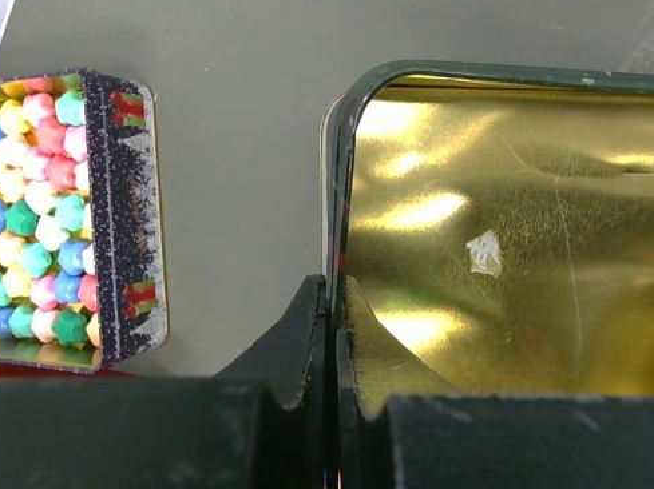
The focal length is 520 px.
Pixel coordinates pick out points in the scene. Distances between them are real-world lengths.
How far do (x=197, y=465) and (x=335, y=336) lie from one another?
7.1 cm

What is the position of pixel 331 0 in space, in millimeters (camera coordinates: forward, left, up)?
(274, -2, 131)

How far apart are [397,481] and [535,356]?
0.18 meters

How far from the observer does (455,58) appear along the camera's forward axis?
254mm

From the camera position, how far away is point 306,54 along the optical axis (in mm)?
283

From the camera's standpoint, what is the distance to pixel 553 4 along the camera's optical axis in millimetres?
235

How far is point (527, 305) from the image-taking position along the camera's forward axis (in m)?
0.19

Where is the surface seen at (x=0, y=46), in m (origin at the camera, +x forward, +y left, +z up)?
(0.368, 0.236, 0.143)

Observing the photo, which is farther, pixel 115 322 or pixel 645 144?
pixel 115 322

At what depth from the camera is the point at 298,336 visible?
0.10m

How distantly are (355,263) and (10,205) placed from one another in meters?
0.31

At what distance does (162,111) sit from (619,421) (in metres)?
0.33

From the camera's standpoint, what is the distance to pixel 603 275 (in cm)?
19.6

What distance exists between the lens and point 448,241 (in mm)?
182

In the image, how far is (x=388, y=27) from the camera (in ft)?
0.87

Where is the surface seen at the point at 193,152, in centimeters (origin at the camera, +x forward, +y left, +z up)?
(31.7, 8.2, 5.6)

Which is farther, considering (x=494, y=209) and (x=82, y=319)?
(x=82, y=319)

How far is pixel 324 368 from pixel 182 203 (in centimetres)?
25.5

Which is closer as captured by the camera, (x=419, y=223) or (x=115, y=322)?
(x=419, y=223)

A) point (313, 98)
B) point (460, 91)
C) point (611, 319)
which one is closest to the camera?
point (460, 91)

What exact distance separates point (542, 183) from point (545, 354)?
0.07 metres

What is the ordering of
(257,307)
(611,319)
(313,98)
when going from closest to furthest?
(611,319)
(313,98)
(257,307)

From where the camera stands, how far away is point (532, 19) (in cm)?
23.9
